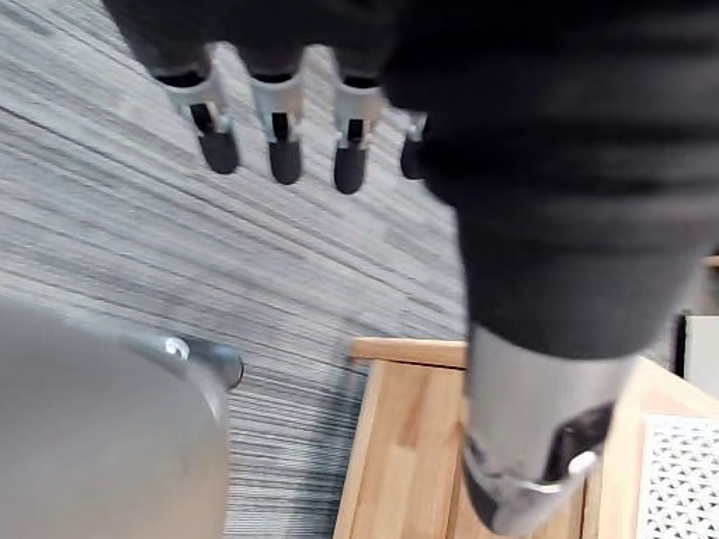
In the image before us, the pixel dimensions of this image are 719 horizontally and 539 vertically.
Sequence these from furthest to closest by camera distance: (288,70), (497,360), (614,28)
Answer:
(288,70) → (497,360) → (614,28)

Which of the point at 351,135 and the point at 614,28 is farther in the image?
the point at 351,135

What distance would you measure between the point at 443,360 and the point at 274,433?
0.315 m

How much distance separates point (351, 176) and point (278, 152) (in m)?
0.039

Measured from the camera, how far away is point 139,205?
568 millimetres

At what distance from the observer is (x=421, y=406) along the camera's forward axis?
0.566m

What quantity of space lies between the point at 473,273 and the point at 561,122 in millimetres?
29

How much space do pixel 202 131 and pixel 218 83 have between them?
0.021 metres

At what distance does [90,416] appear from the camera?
0.450 ft

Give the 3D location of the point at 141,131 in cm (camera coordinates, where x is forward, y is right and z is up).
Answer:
(57.0, -29.8, 18.8)

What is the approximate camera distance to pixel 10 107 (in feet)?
1.622

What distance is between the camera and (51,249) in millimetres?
514

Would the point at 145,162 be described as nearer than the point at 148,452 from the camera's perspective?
No

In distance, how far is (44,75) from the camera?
51.3 cm

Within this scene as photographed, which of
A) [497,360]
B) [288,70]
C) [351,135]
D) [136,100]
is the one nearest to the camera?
[497,360]

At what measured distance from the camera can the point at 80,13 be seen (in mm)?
535

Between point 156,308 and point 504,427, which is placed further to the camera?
point 156,308

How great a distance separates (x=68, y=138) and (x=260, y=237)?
27.8 cm

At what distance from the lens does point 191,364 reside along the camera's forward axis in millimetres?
190

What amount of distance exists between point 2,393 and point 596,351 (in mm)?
159

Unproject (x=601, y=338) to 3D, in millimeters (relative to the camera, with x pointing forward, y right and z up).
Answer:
(68, 37, -11)

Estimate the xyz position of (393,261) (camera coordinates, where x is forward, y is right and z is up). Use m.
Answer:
(0.815, 0.064, 0.014)

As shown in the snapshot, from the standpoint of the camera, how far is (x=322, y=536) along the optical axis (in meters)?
0.733
